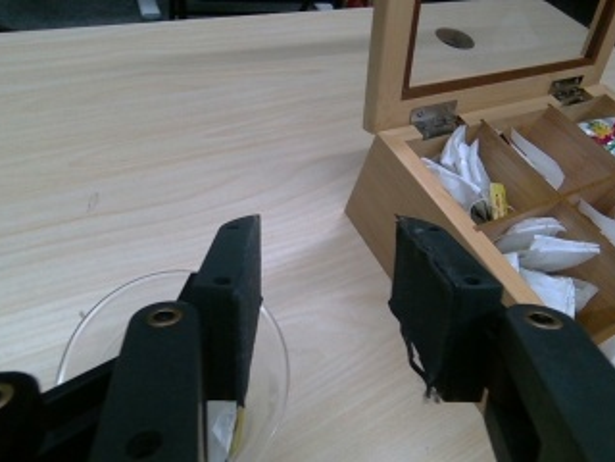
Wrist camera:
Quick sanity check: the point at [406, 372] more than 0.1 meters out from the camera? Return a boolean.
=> True
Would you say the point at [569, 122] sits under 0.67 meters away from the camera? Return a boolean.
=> True
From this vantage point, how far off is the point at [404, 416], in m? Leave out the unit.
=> 0.228
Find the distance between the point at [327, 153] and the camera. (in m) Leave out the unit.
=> 0.346
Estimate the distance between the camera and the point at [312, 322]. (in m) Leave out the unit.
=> 0.251
